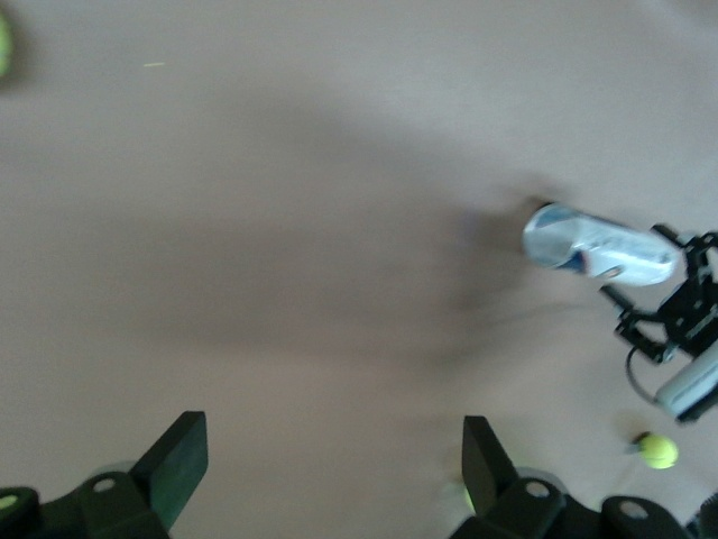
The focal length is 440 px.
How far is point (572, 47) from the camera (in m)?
0.453
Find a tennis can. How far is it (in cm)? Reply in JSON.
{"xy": [601, 249], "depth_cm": 48.1}
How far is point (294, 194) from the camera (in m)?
0.421
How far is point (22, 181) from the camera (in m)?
0.338
